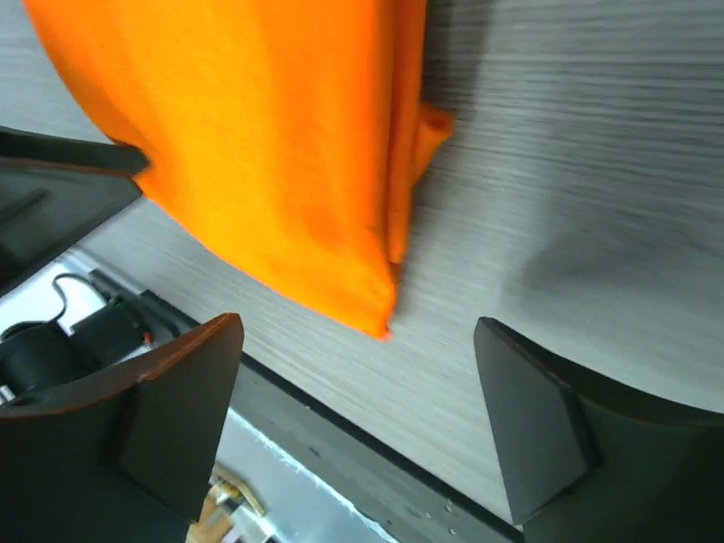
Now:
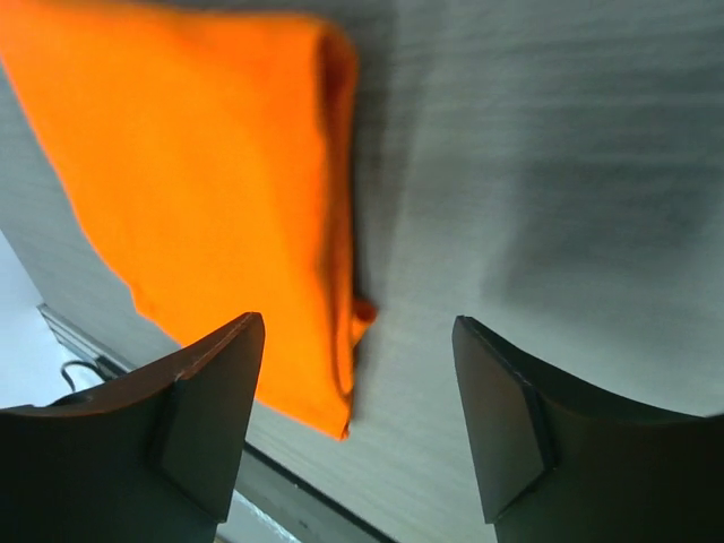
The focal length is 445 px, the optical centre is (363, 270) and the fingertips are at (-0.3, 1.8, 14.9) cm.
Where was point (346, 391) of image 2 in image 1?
[396, 259]
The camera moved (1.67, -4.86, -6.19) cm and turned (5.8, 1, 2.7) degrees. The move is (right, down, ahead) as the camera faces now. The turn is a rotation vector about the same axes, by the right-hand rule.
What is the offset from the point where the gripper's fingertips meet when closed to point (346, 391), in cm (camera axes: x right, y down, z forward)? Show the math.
In image 1: (396, 259)
Lens distortion: small
Without the rotation = (396, 259) rotated by (-5.8, -1, -2.7) degrees = (389, 303)
Shift in y = 303 - 391 = -88 px
Pixels from centre = 303 - 270 = 33 px
Depth = (focal length * move down - pixels from centre * move ahead) / shift = (445 * (-4.86) - 33 * (-6.19)) / (-88) = (-2162.7 - (-204.27)) / (-88) = -1958.43 / (-88) = 22.3 cm
Right of the camera = (x - centre x) * depth / focal length = (346 - 363) * 22.3 / 445 = -0.9 cm
Down from the camera = (y - centre y) * depth / focal length = (391 - 270) * 22.3 / 445 = 6.1 cm
From the fingertips = (right, down, depth) - fingertips = (-0.9, 6.1, 22.3) - (-0.3, 1.8, 14.9) = (-0.6, 4.3, 7.4) cm
Would closing now pinch that exact spot? no
